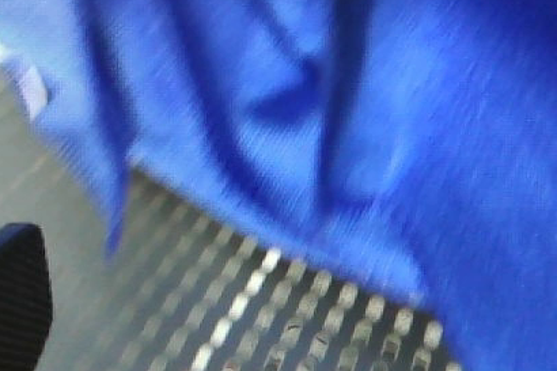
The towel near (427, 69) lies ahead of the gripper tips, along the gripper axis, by 5 centimetres.
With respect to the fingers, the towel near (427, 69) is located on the right.
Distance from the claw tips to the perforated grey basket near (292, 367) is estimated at 11 centimetres.
